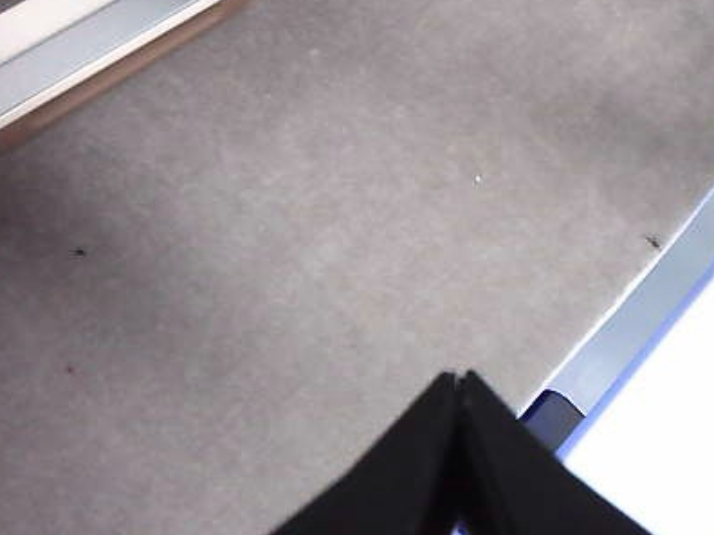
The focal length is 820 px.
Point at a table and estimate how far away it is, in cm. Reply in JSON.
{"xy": [318, 215], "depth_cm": 37.7}
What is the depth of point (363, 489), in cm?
9.2
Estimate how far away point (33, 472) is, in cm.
31.1
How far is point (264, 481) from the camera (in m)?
0.333
